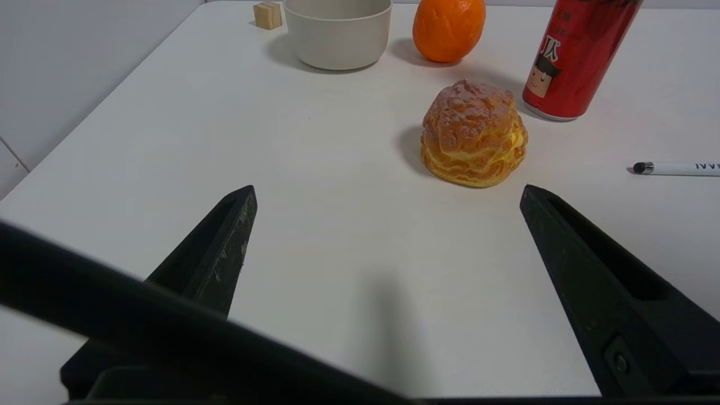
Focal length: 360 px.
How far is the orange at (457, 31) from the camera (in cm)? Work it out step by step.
True size ≈ 7.0 cm
Opposite edges: (413, 31), (481, 31)
Size in pixels = 481 − 413 = 68 px
Distance = focal length × true size / size in pixels = 360 × 7.0 / 68 = 37.1 cm
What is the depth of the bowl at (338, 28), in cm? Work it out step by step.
True size ≈ 10.3 cm
Opposite edges: (288, 35), (388, 35)
Size in pixels = 388 − 288 = 100 px
Distance = focal length × true size / size in pixels = 360 × 10.3 / 100 = 37.1 cm
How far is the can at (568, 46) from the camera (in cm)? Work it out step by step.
True size ≈ 5.4 cm
Opposite edges: (545, 34), (608, 66)
Size in pixels = √((608 − 545)² + (66 − 34)²) = 71 px
Distance = focal length × true size / size in pixels = 360 × 5.4 / 71 = 27.4 cm
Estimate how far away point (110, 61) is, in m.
0.35
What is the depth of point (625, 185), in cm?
25.8
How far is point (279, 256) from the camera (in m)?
0.21
